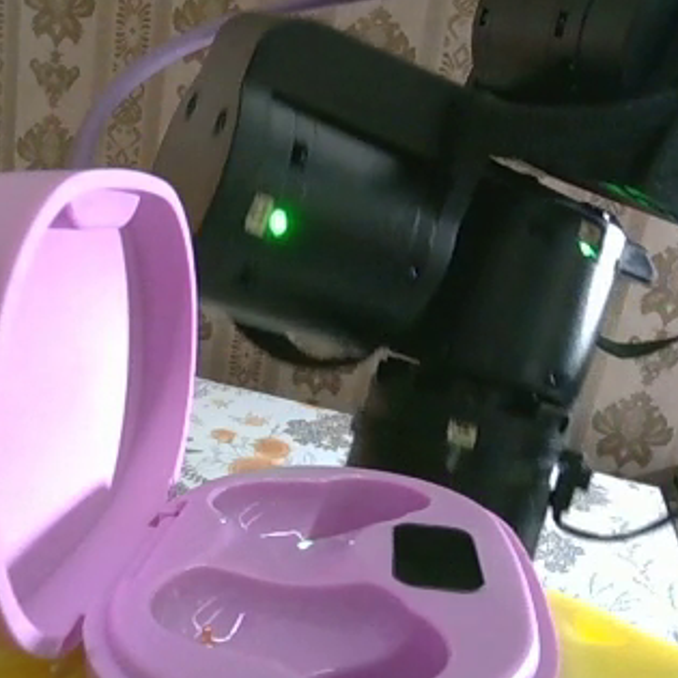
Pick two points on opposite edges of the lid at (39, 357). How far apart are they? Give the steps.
True size ≈ 4.1 cm
Edges: (4, 646), (63, 172)
Size in the image = √((63 − 4)² + (646 − 172)²) = 478 px
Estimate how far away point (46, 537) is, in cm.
8.9
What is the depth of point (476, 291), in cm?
21.1
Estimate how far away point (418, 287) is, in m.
0.194
